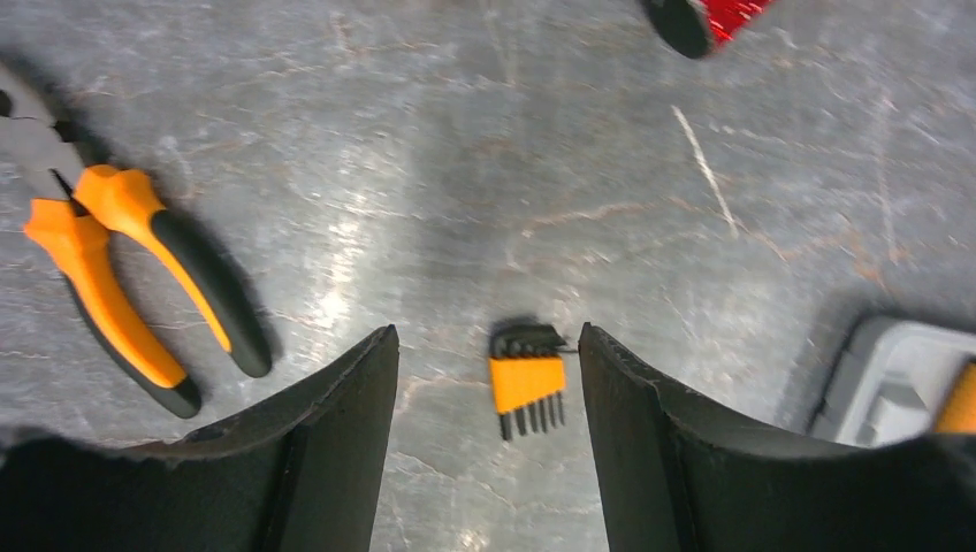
The pliers on the left side of the tool? Return a boolean. True
Question for the scene: gripper goes 3.8 cm ahead in its facing direction — is the pliers still beyond it? Return a boolean. True
